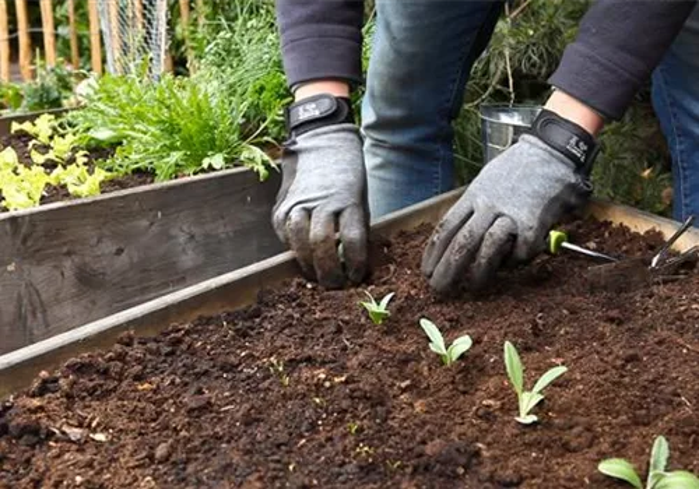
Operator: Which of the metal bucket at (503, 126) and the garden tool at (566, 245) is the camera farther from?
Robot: The metal bucket.
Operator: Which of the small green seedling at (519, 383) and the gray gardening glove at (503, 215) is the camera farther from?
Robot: The gray gardening glove.
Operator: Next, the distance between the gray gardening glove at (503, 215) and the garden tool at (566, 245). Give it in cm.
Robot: Approximately 14.6 cm.
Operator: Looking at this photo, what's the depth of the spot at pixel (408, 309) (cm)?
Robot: Approximately 155.3 cm.
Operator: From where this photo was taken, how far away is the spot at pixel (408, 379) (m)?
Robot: Approximately 1.408 m.
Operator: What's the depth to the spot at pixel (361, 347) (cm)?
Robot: Approximately 147.1 cm.
